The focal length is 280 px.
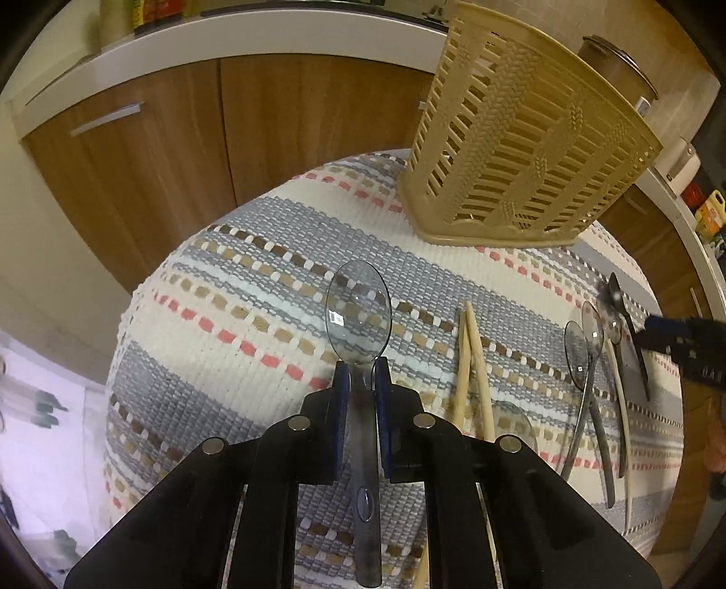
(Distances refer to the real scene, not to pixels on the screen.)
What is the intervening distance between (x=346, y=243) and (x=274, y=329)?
66mm

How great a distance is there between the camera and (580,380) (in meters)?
0.15

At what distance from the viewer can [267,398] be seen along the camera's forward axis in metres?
0.12

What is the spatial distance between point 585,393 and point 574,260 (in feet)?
0.41

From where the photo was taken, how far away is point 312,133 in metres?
0.29

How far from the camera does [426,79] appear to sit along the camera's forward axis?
0.740 ft

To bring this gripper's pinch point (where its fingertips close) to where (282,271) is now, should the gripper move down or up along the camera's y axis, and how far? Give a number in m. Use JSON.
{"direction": "up", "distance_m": 0.050}

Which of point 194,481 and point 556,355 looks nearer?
point 194,481

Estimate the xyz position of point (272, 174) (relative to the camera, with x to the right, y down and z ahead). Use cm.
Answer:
(-12.5, -17.6, 34.7)

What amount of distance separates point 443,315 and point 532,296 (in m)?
0.08

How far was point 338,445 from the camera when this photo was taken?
0.07 m

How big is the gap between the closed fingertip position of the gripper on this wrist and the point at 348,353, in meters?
0.01

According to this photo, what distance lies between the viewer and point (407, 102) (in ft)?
0.85

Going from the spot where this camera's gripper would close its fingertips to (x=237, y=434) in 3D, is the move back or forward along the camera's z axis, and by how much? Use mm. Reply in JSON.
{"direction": "back", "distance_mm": 21}

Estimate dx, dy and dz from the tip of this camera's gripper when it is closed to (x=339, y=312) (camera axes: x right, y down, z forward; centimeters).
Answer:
(-1.2, -2.8, 1.4)

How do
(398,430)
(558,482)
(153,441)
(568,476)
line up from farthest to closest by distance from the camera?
(568,476)
(153,441)
(398,430)
(558,482)

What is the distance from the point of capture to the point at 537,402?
13.9cm

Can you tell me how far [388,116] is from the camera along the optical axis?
27.8cm

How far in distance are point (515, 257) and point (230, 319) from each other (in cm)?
19.5

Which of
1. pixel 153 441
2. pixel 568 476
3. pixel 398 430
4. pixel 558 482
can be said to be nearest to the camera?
pixel 558 482

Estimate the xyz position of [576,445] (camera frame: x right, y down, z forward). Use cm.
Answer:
(14.4, 9.8, 12.8)

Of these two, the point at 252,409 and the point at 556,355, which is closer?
the point at 252,409

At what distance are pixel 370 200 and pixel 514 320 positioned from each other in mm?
126

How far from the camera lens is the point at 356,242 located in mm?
166

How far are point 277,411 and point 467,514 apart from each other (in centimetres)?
9.8

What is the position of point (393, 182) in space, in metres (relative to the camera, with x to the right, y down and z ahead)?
(0.023, -0.089, 0.197)
